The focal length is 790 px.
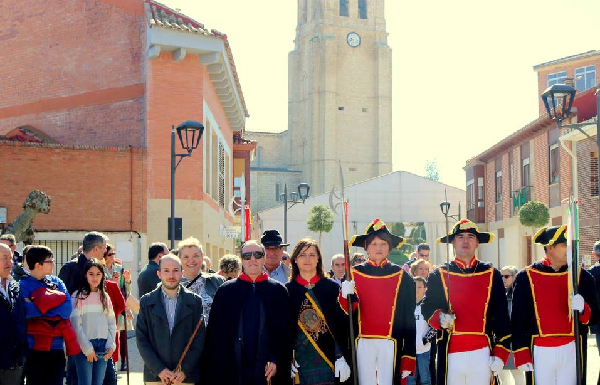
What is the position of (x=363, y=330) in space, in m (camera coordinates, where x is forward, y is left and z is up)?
(6.18, -0.50, -1.08)

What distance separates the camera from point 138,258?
64.6ft

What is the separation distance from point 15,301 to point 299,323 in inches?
94.4

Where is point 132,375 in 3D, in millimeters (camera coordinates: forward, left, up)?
(11838, 2480, -2713)

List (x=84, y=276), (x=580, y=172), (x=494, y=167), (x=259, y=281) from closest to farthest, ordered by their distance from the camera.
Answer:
(x=259, y=281) < (x=84, y=276) < (x=580, y=172) < (x=494, y=167)

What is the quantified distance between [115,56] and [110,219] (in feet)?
15.5

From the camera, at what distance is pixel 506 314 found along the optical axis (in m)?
6.02

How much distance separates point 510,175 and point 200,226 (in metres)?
19.1

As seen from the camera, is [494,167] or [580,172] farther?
[494,167]

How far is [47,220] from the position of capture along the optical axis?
19.4 meters

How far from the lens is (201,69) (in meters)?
21.8

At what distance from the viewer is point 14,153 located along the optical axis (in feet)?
63.8

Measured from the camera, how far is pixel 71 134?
2269 cm

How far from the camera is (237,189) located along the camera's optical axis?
1428 inches

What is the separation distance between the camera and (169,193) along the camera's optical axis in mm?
20739

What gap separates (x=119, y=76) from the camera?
21693mm

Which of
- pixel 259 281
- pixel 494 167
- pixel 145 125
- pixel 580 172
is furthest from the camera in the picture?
pixel 494 167

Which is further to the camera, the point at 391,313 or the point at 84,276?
the point at 84,276

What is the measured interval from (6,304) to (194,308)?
1.62m

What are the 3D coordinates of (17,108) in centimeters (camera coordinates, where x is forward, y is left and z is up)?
(2407, 835, 248)

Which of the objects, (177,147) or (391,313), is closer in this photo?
(391,313)

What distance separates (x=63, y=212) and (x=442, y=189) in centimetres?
4261

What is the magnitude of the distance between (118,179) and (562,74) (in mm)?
26204
